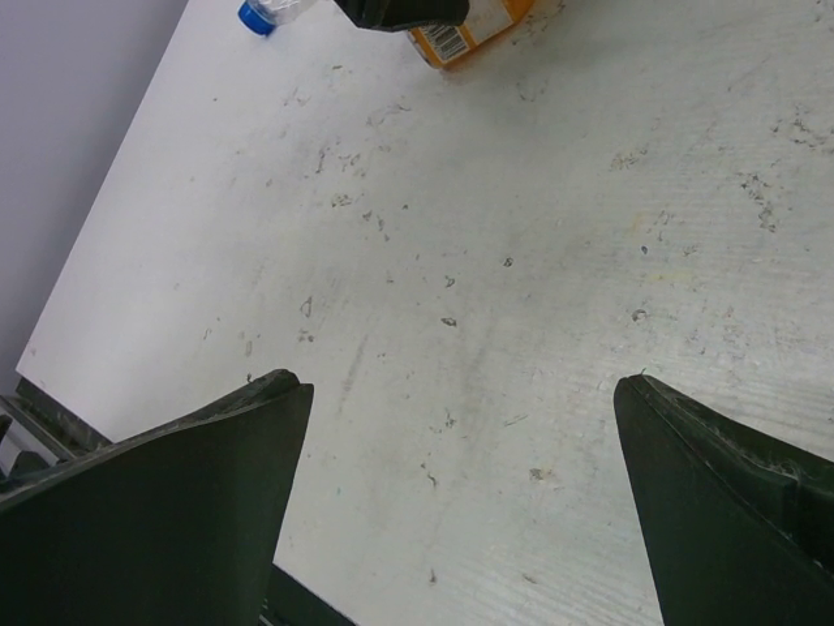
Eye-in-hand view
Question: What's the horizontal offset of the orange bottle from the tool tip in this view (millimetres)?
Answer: left 12

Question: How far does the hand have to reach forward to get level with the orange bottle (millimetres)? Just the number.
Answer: 268

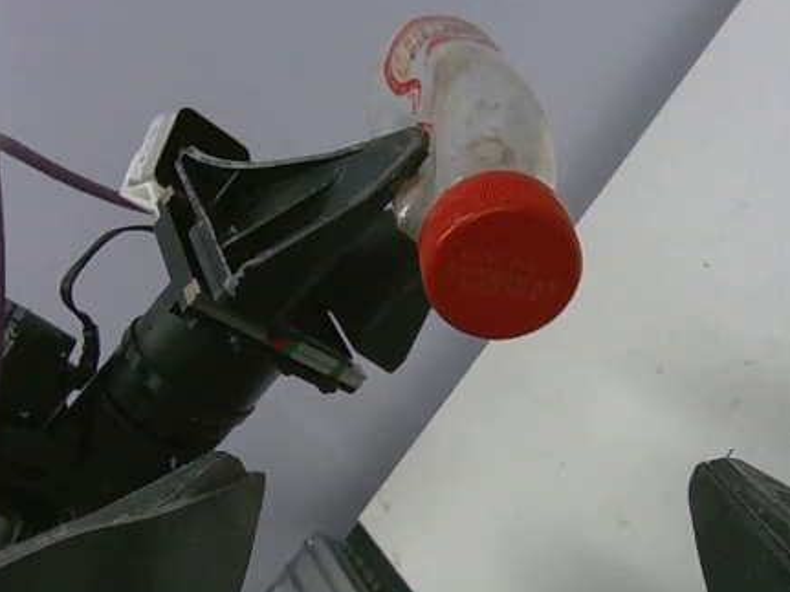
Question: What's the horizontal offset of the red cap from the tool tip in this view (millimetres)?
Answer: right 5

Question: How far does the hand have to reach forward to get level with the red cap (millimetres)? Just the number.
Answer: 65

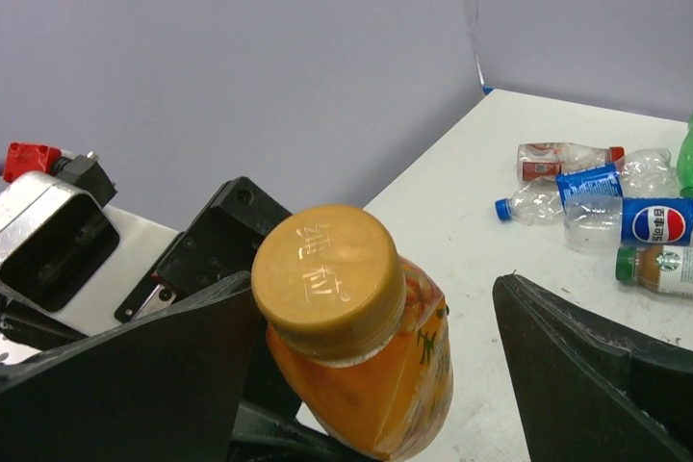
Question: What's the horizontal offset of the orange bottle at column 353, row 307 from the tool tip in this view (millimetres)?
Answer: left 4

